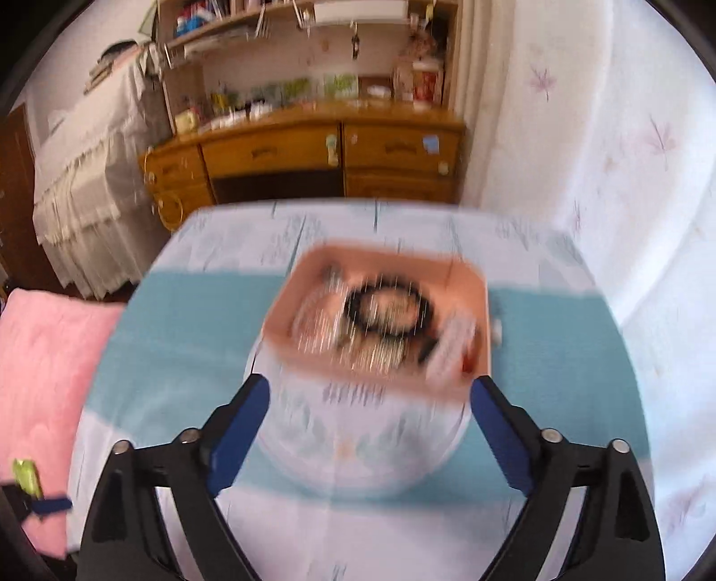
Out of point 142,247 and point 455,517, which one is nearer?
point 455,517

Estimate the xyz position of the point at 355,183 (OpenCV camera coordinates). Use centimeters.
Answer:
(-4.1, -38.8, 80.3)

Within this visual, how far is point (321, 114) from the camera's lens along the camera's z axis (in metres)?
0.658

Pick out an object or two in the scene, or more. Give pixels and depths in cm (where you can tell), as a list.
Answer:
- pink tray (465, 286): 25.5 cm
- black bead bracelet (389, 309)

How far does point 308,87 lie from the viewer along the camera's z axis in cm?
96.2

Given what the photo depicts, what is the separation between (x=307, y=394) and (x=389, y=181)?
0.743 meters

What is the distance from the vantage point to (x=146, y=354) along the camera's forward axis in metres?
0.230

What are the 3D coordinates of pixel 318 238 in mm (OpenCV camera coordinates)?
(-67, -89, 349)

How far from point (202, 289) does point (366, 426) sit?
250 mm

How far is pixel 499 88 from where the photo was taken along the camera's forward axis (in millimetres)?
356

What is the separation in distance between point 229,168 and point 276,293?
0.767 metres

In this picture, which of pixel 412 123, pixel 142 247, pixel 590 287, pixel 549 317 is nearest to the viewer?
pixel 549 317

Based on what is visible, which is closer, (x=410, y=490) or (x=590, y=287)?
(x=410, y=490)

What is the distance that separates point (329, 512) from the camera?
152 millimetres

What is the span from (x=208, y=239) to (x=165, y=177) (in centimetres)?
79.7

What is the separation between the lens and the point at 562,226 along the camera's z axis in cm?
41.3

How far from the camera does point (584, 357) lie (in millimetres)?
227

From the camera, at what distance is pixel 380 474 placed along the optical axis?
0.172 metres
